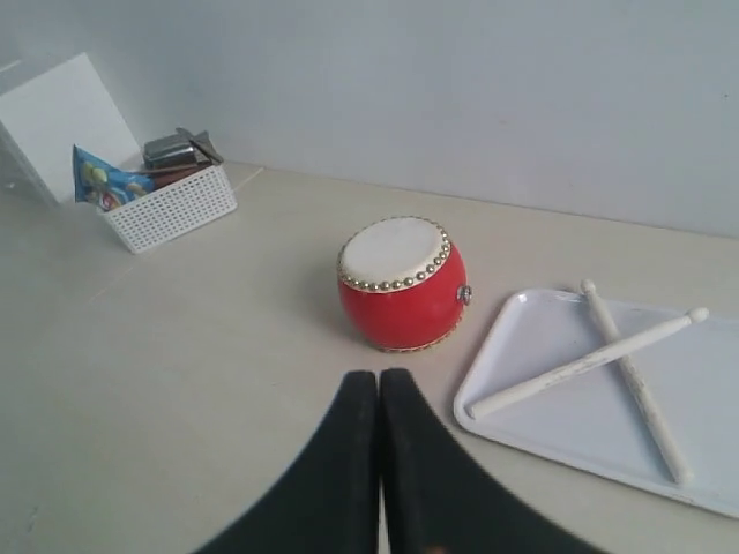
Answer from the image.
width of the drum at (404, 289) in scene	14 centimeters
